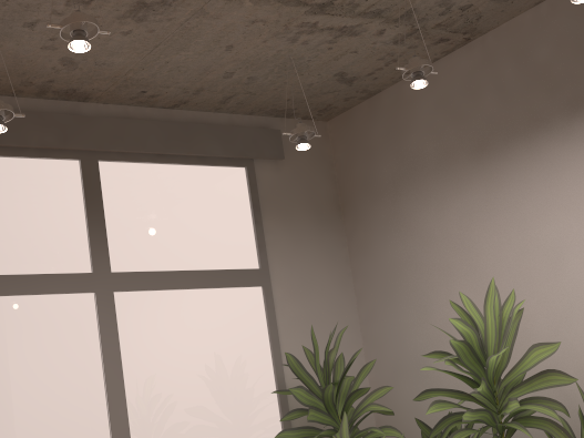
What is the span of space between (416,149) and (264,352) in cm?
138

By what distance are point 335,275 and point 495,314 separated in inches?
68.5

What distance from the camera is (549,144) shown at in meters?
4.70

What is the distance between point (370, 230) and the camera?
5.70m

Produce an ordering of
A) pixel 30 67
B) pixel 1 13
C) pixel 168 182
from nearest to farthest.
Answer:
pixel 1 13 < pixel 30 67 < pixel 168 182

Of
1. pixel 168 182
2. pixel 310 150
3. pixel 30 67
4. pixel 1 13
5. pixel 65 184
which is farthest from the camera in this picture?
pixel 310 150

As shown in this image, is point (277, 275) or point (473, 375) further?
point (277, 275)

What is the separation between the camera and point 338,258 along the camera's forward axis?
5.80 metres

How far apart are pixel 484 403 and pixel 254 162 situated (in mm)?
2100

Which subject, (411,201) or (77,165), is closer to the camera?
(77,165)

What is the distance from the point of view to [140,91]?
5043mm

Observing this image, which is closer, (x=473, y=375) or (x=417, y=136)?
(x=473, y=375)

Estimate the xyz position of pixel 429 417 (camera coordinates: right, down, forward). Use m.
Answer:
(0.74, 1.07, 5.29)

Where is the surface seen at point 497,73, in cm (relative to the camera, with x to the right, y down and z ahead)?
(101, -71, 496)

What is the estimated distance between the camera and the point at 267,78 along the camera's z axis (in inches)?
203

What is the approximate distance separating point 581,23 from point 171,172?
7.10ft

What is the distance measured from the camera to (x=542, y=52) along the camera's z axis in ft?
15.5

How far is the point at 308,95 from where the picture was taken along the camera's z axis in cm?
552

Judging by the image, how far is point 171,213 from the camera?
5.19 meters

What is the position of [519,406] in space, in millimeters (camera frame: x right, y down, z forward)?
(856, 710, 3720)

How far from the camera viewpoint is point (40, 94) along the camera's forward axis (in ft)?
16.0

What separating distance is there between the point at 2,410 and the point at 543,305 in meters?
2.58

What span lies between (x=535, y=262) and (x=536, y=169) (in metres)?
0.44
